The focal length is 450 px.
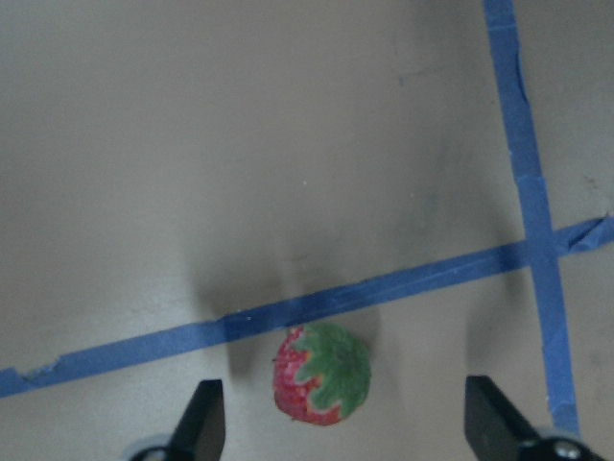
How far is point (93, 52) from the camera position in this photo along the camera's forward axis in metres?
0.142

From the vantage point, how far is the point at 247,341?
0.159m

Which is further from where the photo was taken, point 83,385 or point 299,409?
point 83,385

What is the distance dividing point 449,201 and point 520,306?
1.88 inches

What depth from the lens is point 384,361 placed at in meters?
0.163

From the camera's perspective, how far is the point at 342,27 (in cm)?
14.5

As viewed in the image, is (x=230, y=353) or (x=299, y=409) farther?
(x=230, y=353)

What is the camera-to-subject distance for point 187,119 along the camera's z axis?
146mm

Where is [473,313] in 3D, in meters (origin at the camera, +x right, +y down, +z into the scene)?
(0.060, 0.030, 0.162)

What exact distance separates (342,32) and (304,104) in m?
0.026

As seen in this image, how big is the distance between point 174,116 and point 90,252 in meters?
0.054

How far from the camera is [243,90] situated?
5.74 inches

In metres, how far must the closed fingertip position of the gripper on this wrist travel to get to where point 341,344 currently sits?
0.030

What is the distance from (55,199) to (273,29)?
0.299ft

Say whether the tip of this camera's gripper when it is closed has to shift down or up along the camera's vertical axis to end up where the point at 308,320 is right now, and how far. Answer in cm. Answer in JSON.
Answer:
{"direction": "up", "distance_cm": 2.6}

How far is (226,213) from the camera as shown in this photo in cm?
15.1

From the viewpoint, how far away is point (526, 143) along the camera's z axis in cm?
15.3

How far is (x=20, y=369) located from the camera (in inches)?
6.10

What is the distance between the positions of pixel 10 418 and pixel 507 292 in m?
0.184

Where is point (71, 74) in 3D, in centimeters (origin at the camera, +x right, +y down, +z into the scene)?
(-7.6, -5.1, 14.2)

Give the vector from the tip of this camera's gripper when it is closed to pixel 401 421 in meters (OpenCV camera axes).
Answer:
(0.023, 0.013, 0.006)

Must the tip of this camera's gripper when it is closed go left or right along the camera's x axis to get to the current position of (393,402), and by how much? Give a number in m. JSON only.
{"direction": "right", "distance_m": 0.020}

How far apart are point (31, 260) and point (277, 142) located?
92mm

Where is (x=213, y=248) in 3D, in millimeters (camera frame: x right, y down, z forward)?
(-33, 6, 153)
